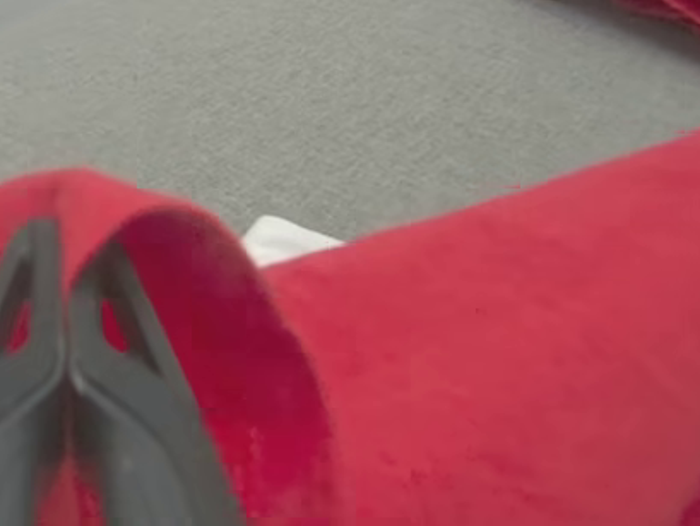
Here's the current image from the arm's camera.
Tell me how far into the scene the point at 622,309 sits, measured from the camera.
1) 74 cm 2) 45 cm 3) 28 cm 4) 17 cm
4
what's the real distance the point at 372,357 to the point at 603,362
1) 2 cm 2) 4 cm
2
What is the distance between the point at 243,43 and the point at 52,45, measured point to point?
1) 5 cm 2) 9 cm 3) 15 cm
2
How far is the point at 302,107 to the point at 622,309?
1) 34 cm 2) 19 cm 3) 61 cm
2
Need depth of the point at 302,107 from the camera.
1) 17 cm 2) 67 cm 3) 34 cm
3
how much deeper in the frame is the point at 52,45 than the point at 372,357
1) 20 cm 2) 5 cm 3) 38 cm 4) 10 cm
1
